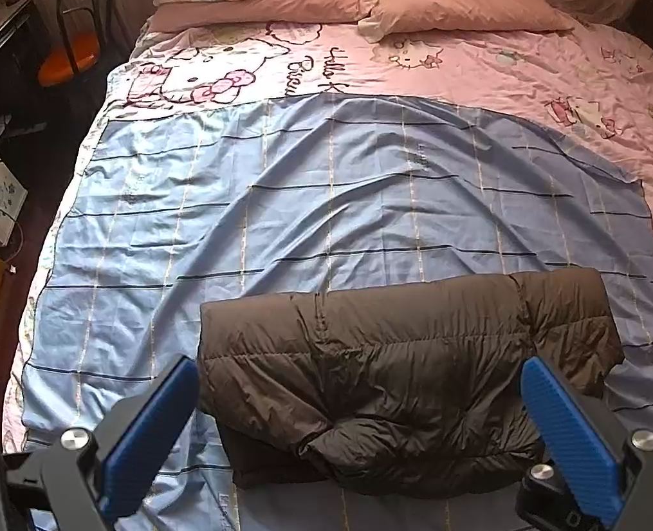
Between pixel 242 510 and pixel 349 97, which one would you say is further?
pixel 349 97

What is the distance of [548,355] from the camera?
484 millimetres

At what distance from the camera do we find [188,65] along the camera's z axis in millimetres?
946

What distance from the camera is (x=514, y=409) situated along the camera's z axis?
455 mm

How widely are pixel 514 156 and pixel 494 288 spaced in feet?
1.259

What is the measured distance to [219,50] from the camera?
971 mm

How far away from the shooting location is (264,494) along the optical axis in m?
0.499

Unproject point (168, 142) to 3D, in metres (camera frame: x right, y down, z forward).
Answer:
(-0.358, -0.270, 0.809)

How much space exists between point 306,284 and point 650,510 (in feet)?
1.961

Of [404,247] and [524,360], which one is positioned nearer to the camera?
[524,360]

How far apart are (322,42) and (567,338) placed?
0.952 metres

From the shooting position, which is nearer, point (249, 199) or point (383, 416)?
point (383, 416)

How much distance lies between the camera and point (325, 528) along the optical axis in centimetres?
47.4

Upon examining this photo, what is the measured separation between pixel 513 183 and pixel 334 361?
540mm

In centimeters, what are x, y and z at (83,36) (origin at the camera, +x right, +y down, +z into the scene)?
(-104.6, -93.1, 122.0)

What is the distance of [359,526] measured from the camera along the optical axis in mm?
473

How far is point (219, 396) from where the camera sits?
1.524 ft

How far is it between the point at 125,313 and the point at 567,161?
3.173 ft

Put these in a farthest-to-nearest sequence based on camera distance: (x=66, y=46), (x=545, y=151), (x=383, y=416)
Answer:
(x=66, y=46), (x=545, y=151), (x=383, y=416)

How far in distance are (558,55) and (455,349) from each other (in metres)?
1.064

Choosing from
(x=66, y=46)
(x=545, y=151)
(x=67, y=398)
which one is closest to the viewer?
(x=67, y=398)

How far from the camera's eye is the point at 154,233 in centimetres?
70.1

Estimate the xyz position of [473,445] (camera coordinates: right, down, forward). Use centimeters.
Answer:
(17.9, 22.9, 43.5)
